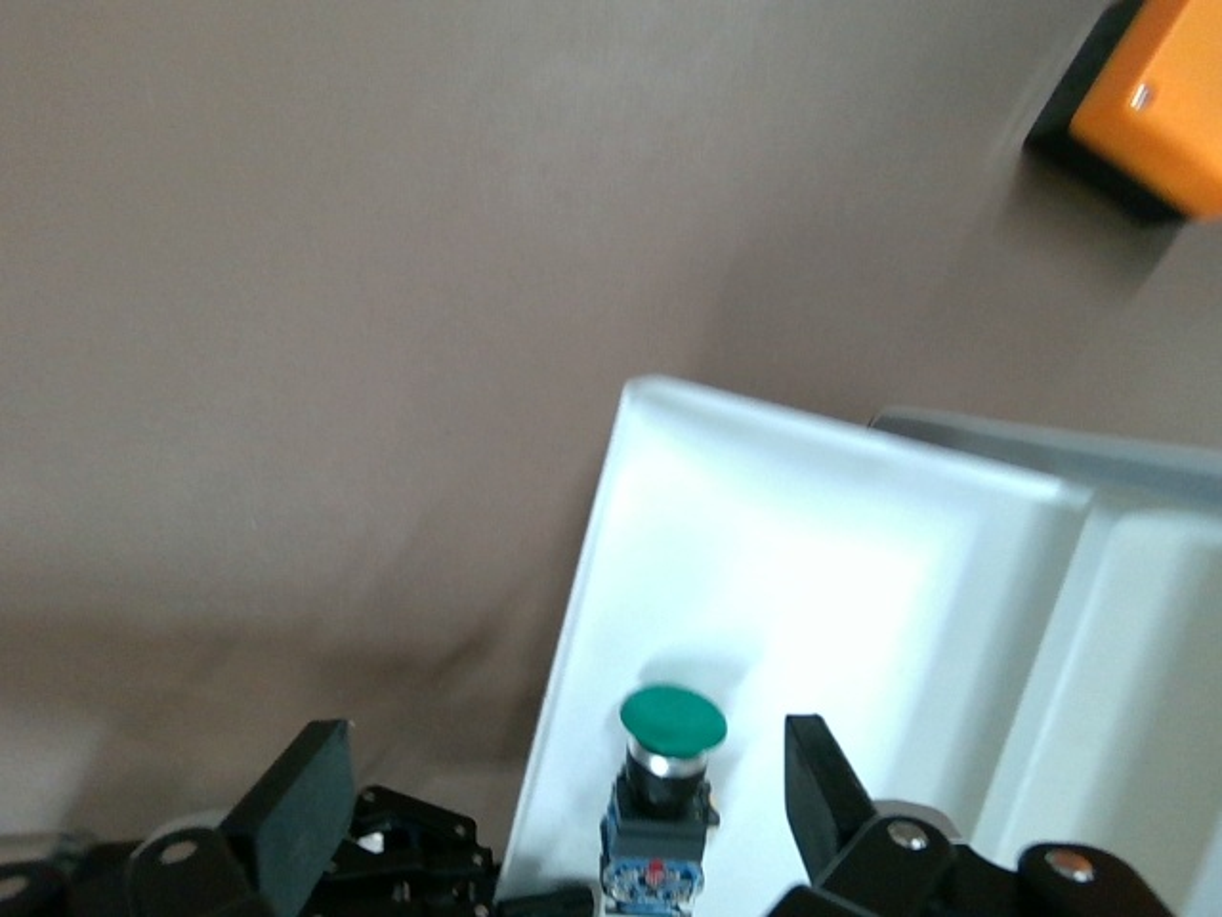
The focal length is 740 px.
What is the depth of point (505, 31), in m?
0.313
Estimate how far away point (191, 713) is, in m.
0.358
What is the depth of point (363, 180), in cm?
32.0
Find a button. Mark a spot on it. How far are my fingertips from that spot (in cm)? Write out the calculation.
Where the fingertips would meet: pixel (566, 730), depth ≈ 16.4 cm
Button: pixel (669, 726), depth ≈ 24.5 cm
Ahead = object depth - fingertip depth = 24.5 - 16.4 = 8.1 cm
Right of the fingertips ≈ 2.9 cm
Down from the fingertips ≈ 2.8 cm
Straight-line distance = √(ahead² + right² + down²) = √(8.1² + 2.9² + 2.8²) = 9.0 cm
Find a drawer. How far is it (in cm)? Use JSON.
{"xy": [564, 793], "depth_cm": 26.4}
